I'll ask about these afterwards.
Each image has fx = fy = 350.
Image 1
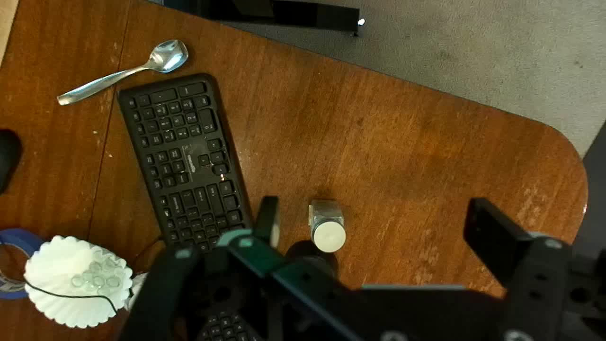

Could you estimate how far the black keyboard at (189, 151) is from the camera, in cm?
Its depth is about 51.0 cm.
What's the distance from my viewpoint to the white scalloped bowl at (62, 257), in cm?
I'd say 50.3 cm.
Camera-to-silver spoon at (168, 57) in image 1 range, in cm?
Approximately 48.4 cm.
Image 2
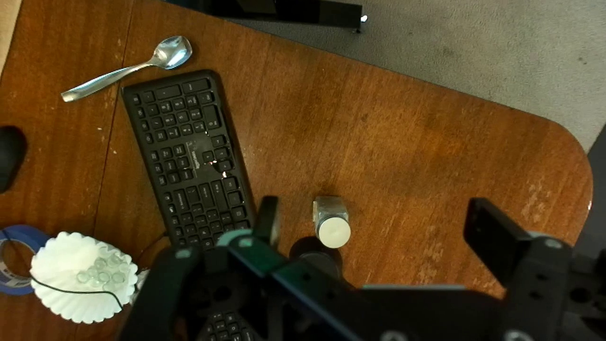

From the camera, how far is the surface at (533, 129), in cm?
It's 53.6 cm away.
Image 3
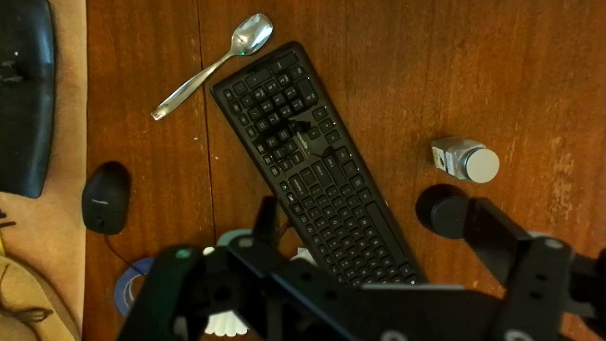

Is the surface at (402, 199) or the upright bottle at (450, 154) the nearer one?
Looks like the upright bottle at (450, 154).
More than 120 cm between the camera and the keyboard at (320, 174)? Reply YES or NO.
NO
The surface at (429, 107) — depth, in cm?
Close to 50.4 cm.
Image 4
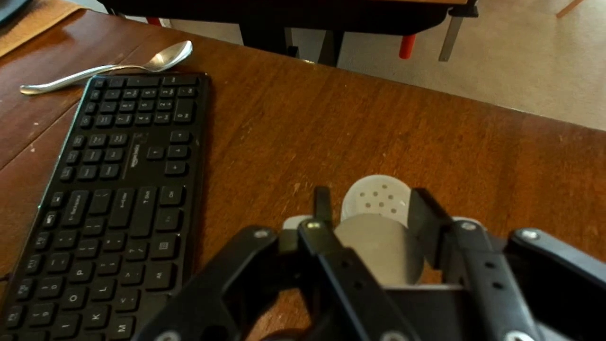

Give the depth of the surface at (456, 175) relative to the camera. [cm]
32.0 cm from the camera.
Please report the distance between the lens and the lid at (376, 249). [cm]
That's 15.4 cm.
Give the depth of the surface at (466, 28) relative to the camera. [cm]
Estimated at 166.4 cm.
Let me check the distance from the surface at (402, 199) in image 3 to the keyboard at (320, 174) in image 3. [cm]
Approximately 13.9 cm.
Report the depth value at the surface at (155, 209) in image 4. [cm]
Estimated at 29.4 cm.
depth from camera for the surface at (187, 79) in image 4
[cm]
I'd estimate 38.6 cm.
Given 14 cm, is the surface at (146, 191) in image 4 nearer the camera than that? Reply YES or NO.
NO
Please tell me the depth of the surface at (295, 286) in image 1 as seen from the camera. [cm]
Estimated at 8.7 cm.
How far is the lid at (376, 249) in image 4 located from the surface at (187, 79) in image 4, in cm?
Straight line: 31.5 cm.
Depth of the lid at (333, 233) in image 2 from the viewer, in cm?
45.0 cm or so.
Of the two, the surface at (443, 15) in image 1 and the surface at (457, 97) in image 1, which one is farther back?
That's the surface at (443, 15) in image 1.
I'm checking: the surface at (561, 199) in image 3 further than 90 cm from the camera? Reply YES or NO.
NO
